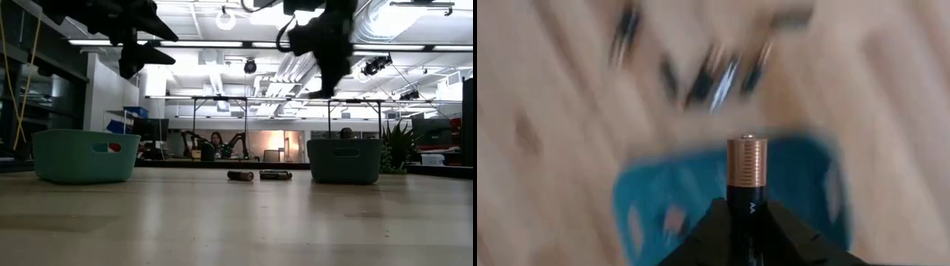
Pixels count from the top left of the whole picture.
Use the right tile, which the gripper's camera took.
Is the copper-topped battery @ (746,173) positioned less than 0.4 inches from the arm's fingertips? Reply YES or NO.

NO

